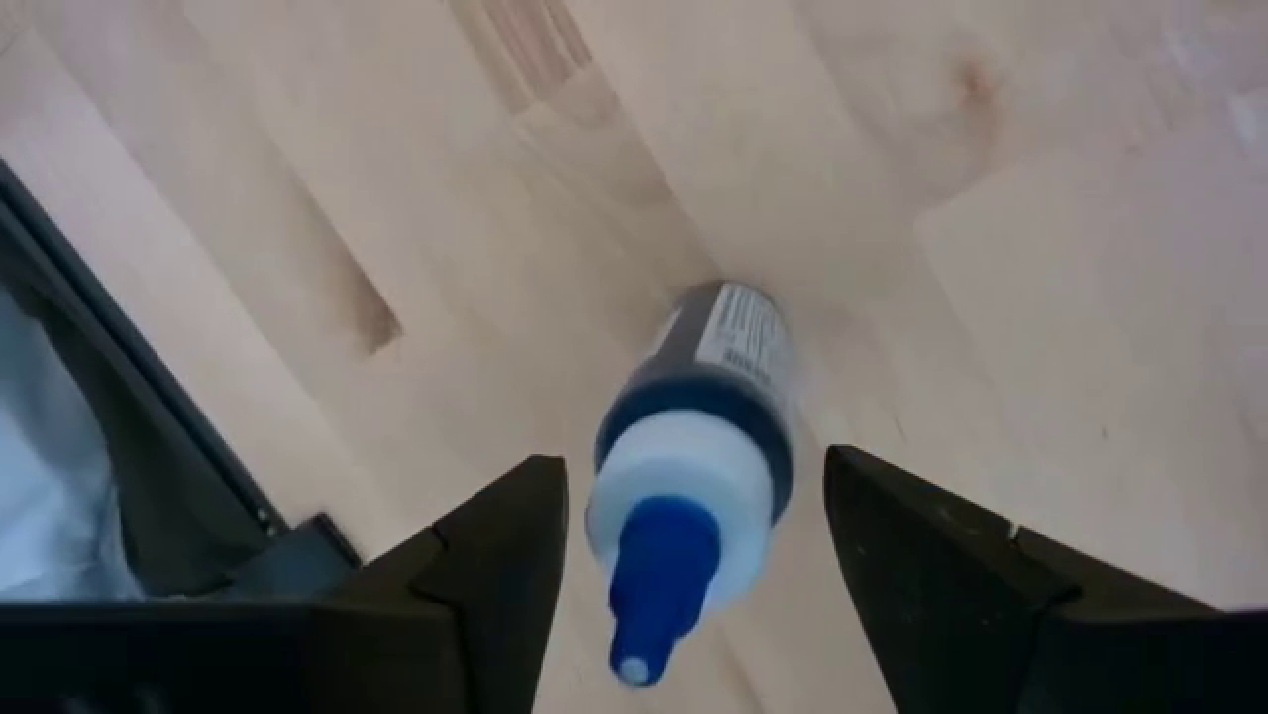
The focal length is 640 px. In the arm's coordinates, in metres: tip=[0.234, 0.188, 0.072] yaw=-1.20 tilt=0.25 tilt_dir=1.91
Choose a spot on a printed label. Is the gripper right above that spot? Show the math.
Printed label: pixel (745, 338)
Spot straight below the gripper: (699, 469)
Error right in the image ≈ 0.005 m
Error up in the image ≈ 0.018 m
Image right, in the arm's axes = (cos(yaw), sin(yaw)) = (cos(-1.20), sin(-1.20)) = (0.362, -0.932)
Image up, in the arm's axes = (-sin(yaw), cos(yaw)) = (0.932, 0.362)
Move = error right × image right + error up × image up = 0.005 × (0.362, -0.932) + 0.018 × (0.932, 0.362) = (0.019, 0.002) m
Target = tip + move = (0.234, 0.188) + (0.019, 0.002) = (0.253, 0.190) m
Length of the move = √(0.019² + 0.002²) = 0.019 m
Lined up (within 0.02 m)? 0.019 < 0.02, so yes
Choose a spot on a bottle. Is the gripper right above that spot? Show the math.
Bottle: pixel (694, 449)
Spot straight below the gripper: (699, 469)
Error right in the image ≈ 0.002 m
Error up in the image ≈ 0.017 m
Image right, in the arm's axes = (cos(yaw), sin(yaw)) = (cos(-1.20), sin(-1.20)) = (0.362, -0.932)
Image up, in the arm's axes = (-sin(yaw), cos(yaw)) = (0.932, 0.362)
Move = error right × image right + error up × image up = 0.002 × (0.362, -0.932) + 0.017 × (0.932, 0.362) = (0.017, 0.004) m
Target = tip + move = (0.234, 0.188) + (0.017, 0.004) = (0.251, 0.192) m
Length of the move = √(0.017² + 0.004²) = 0.017 m
Lined up (within 0.02 m)? 0.017 < 0.02, so yes
